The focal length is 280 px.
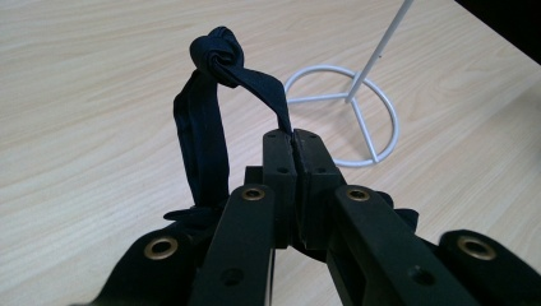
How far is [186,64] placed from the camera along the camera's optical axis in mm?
309

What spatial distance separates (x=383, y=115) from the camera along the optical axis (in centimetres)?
32.4

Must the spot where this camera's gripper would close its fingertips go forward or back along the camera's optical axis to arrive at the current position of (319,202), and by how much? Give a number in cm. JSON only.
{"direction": "back", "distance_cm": 2.6}

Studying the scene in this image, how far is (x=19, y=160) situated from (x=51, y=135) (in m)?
0.029

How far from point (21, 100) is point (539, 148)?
1.889 feet

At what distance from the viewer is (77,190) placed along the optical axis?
22.3 cm

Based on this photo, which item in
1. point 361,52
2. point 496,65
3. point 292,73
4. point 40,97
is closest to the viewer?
point 40,97

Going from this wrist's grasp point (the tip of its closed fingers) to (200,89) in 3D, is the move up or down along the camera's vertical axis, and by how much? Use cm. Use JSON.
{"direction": "up", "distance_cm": 2.9}

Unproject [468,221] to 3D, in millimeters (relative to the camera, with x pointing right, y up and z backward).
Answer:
(199, -68, -276)

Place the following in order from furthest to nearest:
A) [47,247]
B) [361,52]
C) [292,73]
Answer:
[361,52] → [292,73] → [47,247]

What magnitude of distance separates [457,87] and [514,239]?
0.667ft

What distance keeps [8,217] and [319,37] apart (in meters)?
0.372

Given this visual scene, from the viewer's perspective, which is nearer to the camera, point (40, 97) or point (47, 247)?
point (47, 247)

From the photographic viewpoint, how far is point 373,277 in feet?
0.183

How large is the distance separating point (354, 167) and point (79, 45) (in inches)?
12.54

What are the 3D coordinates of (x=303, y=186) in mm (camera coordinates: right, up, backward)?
(10, -10, -87)

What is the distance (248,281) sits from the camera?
0.165 feet

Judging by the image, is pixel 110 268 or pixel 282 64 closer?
pixel 110 268

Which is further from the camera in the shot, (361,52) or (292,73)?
(361,52)

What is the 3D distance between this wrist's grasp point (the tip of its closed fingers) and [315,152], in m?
0.015

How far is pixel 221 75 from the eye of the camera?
0.107 metres

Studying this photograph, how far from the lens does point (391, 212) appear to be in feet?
0.226

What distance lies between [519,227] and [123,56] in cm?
45.4

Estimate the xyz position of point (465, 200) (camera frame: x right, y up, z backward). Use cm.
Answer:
(20.3, -5.0, -28.7)

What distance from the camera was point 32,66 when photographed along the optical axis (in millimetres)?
272

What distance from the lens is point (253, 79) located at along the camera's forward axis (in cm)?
11.0

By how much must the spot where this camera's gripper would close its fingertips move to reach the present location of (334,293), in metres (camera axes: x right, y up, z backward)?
(0.041, -0.110, -0.108)
